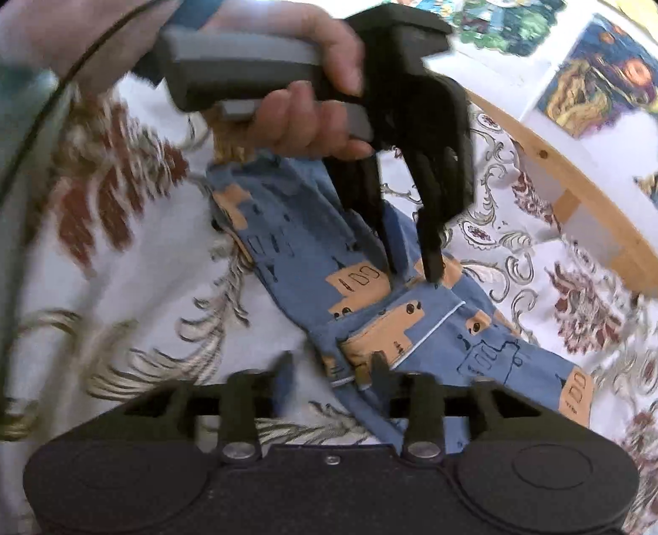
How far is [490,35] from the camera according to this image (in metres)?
0.563

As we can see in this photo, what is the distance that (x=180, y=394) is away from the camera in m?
0.074

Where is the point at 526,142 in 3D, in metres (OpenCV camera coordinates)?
(0.433, -0.283, 0.555)

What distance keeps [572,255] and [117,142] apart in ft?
2.109

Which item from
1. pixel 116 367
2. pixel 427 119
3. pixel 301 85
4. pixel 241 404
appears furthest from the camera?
pixel 427 119

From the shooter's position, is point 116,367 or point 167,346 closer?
point 116,367

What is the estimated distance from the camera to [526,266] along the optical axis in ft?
1.155

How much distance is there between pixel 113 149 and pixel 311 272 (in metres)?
0.167

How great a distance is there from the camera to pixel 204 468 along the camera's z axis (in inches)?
1.81

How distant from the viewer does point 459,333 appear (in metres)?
0.219

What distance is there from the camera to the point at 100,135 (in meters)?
0.149

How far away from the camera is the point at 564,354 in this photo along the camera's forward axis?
295 mm

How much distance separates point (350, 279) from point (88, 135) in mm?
213

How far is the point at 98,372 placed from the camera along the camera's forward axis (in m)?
0.106

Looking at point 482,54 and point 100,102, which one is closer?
point 100,102

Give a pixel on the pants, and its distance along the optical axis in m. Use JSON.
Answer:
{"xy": [311, 262], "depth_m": 0.232}

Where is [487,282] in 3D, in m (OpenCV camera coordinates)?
(0.186, 0.016, 0.336)

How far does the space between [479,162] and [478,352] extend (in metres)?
0.375
